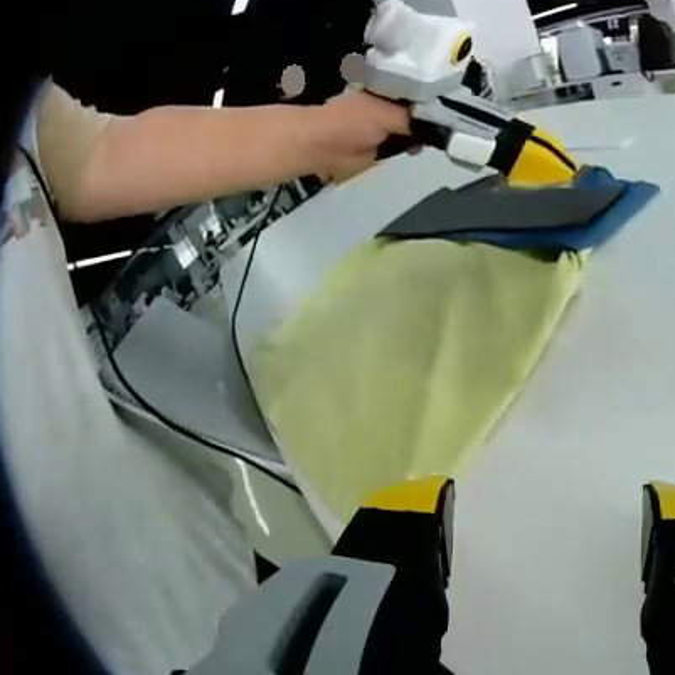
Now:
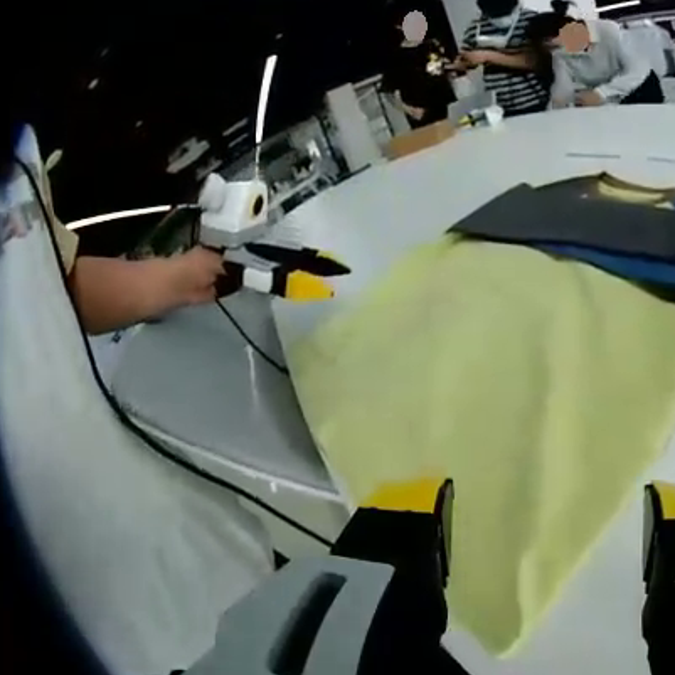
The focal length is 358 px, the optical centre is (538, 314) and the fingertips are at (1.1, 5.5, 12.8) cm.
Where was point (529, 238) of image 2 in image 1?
[439, 230]
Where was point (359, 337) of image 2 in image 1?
[301, 330]
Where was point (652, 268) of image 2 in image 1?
[537, 237]
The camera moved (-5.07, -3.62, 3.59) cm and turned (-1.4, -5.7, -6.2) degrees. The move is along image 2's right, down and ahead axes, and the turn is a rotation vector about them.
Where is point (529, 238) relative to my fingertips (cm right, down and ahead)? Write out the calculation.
Same point in image 1: (439, 230)
Lens distortion: too large to triangulate
Depth by eye ≈ 35.4 cm
Right of the camera ≈ -0.9 cm
Down from the camera ≈ -7.7 cm
From the fingertips = (right, down, depth) - fingertips = (-0.9, -7.7, 35.4) - (1.1, 5.5, 12.8) = (-2.0, -13.2, 22.6) cm
Between the fingers? no
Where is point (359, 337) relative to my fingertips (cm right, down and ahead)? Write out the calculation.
Same point in image 1: (301, 330)
Lens distortion: too large to triangulate
Depth by eye ≈ 30.6 cm
Right of the camera ≈ -16.8 cm
Down from the camera ≈ 2.1 cm
From the fingertips = (right, down, depth) - fingertips = (-16.8, 2.1, 30.6) - (1.1, 5.5, 12.8) = (-17.9, -3.4, 17.8) cm
Between the fingers? no
